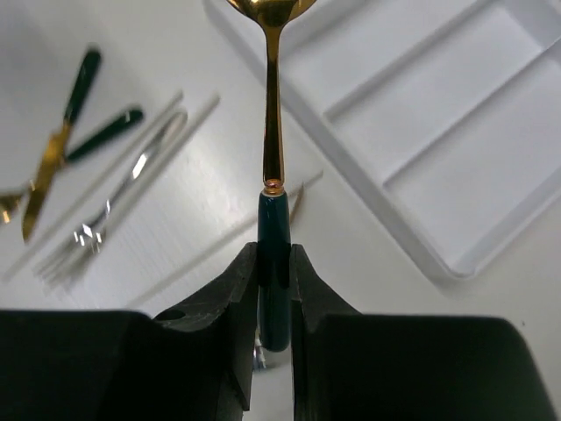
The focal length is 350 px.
Which is further into the scene, pixel (316, 69) or pixel (166, 374)?
=> Pixel (316, 69).
How far from the camera would you say pixel (410, 279) is?
=> Around 31.7 cm.
How far is pixel (410, 279) to pixel (316, 69)?
=> Around 22.4 cm.
Would you say pixel (124, 119) sits under 69 cm away from the camera? Reply YES or NO.
=> YES.
Farther one, pixel (508, 139) or pixel (524, 223)?
=> Pixel (508, 139).
what depth is pixel (368, 303) at
=> Around 31.1 cm.
